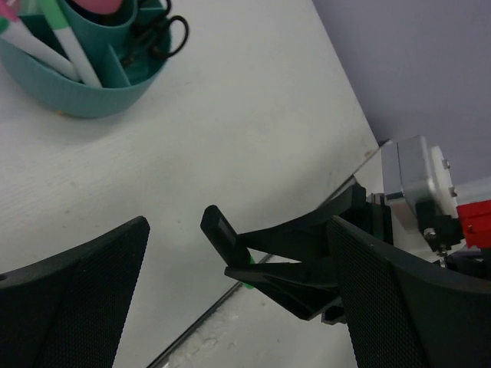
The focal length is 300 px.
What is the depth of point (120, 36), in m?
0.27
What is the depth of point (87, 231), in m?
0.31
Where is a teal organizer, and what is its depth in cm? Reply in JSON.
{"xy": [70, 97], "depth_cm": 26.9}
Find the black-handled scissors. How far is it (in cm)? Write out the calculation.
Pixel: (149, 34)
Edge pixels: (142, 24), (164, 59)
Span in the image = sqrt((164 - 142)^2 + (59 - 24)^2) = 41 px
True span: about 3.9 cm
Distance = focal length * true span / span in the image = 300 * 3.9 / 41 = 28.5 cm
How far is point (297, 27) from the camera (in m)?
0.60
